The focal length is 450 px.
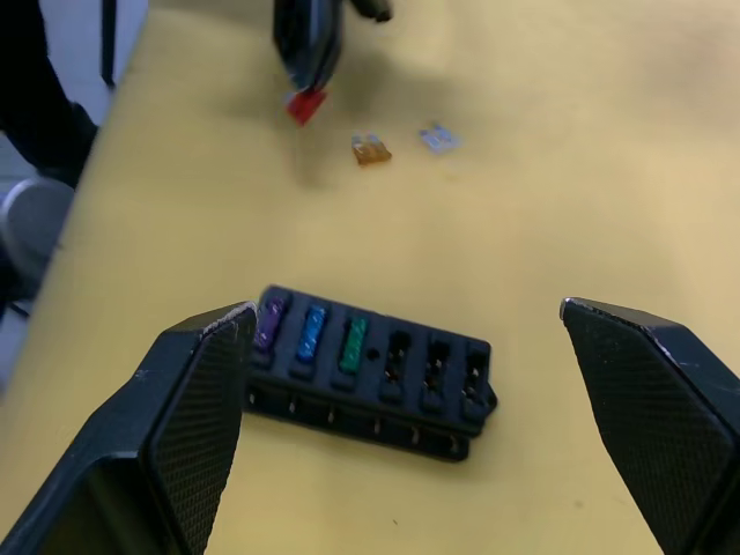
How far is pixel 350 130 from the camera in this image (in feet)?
0.817

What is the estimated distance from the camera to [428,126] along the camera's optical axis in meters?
0.261

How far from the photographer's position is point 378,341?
16.8 centimetres

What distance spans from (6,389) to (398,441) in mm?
149

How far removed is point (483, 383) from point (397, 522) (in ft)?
0.198

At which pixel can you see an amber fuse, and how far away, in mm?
(370, 149), 241 mm

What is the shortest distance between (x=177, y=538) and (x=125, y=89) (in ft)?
0.823

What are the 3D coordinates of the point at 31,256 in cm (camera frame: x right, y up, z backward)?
(-25.0, 1.6, -32.8)

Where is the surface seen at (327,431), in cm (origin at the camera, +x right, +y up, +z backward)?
(-1.6, -5.9, -17.2)

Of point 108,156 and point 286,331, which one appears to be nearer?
point 286,331

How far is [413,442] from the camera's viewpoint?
16.7 centimetres

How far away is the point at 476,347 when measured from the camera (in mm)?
174

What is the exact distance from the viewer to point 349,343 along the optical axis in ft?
0.537

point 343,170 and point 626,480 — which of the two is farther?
point 343,170

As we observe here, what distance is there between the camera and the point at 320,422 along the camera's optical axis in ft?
0.543

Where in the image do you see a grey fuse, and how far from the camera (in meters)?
(438, 138), 0.258 meters

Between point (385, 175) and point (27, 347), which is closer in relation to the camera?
point (27, 347)

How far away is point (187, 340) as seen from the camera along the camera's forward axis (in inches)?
2.84

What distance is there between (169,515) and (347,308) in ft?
0.382
